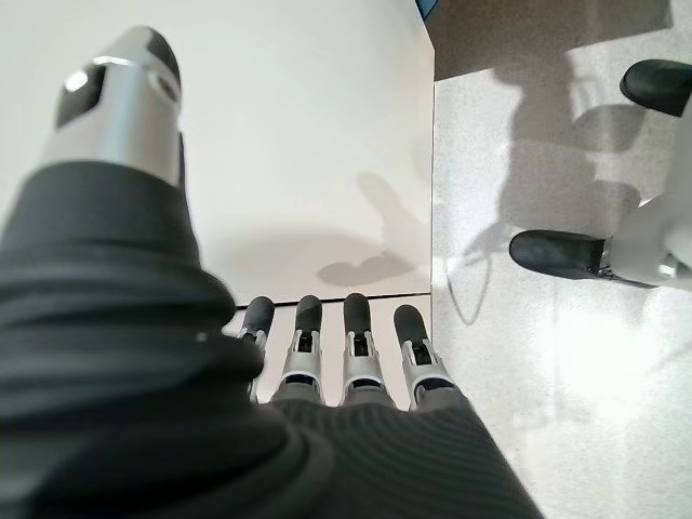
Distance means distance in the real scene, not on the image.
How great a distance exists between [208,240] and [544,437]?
538 mm

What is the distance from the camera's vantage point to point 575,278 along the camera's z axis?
0.488 metres

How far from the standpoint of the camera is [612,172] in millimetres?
493

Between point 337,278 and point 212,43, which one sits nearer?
point 212,43

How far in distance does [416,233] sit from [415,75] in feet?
0.700

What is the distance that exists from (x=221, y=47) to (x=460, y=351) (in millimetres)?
525

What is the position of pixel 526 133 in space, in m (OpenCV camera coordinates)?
(0.325, -0.171, 0.550)

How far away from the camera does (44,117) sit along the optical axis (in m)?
0.116

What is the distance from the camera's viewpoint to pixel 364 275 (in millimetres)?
330

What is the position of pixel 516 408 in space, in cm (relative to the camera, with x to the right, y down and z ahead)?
(27.5, 23.9, 49.0)

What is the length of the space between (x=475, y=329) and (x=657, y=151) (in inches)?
13.68

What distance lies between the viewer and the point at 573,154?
1.701 ft

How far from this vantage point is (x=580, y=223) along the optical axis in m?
0.501

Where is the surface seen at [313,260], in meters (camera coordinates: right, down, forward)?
(-0.008, 0.015, 0.254)

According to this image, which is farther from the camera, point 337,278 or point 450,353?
point 450,353

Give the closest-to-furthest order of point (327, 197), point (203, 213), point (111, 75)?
point (111, 75) → point (203, 213) → point (327, 197)

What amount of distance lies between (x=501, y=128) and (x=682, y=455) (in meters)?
0.491

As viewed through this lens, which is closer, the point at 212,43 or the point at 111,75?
the point at 111,75

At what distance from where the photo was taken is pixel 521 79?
0.563 meters

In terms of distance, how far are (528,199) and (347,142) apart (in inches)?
14.92

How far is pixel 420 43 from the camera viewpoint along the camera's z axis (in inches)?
18.76

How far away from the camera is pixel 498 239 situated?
54.1 centimetres

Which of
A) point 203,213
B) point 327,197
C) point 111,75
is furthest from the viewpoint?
point 327,197
